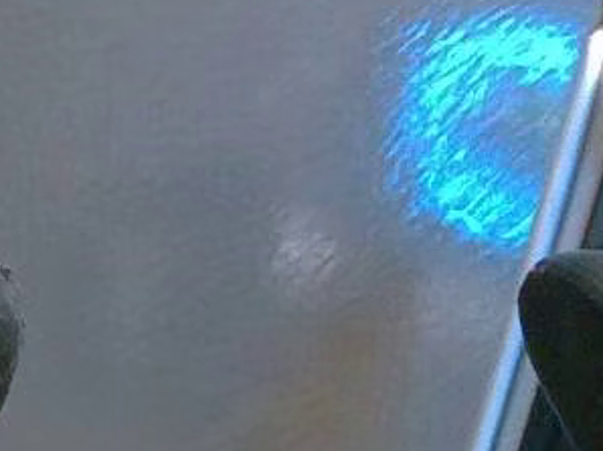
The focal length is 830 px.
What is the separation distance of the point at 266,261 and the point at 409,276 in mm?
21

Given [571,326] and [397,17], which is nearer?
[571,326]

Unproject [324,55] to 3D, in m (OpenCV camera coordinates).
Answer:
(0.003, -0.026, 0.125)

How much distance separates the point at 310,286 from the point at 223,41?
1.53 inches

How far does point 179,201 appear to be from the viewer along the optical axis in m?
0.117

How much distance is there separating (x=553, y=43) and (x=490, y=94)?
0.011 metres

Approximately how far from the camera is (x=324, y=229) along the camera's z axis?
0.123 metres

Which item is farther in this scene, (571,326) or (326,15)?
(326,15)

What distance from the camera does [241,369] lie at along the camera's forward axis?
0.405 feet

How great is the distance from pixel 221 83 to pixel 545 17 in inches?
1.85

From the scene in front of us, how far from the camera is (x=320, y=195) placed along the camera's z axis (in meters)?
0.124

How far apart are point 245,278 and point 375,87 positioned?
0.112 feet

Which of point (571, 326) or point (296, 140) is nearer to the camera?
point (571, 326)

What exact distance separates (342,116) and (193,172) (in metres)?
0.024

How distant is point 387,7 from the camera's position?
12.2 cm

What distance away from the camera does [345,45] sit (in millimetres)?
124

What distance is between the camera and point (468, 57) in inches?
4.71

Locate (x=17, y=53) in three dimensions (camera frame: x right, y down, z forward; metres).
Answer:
(-0.041, -0.025, 0.114)

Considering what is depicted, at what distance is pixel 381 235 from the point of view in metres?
0.122

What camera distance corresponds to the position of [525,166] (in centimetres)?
12.2

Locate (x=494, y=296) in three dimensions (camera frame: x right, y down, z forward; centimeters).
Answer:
(2.8, 1.0, 12.2)
